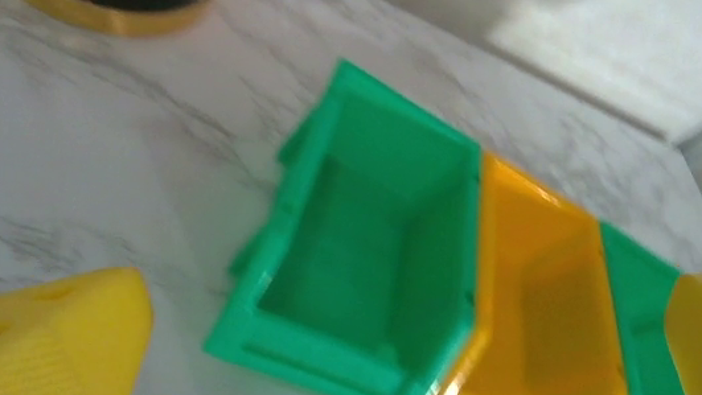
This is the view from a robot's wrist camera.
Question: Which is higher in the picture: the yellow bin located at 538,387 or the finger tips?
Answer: The finger tips

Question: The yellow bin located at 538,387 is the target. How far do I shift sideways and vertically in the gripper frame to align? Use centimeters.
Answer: Right by 9.2 centimeters, down by 25.9 centimeters

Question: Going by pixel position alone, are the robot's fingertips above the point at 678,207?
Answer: No

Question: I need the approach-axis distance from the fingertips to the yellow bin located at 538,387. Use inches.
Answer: 6.4 inches

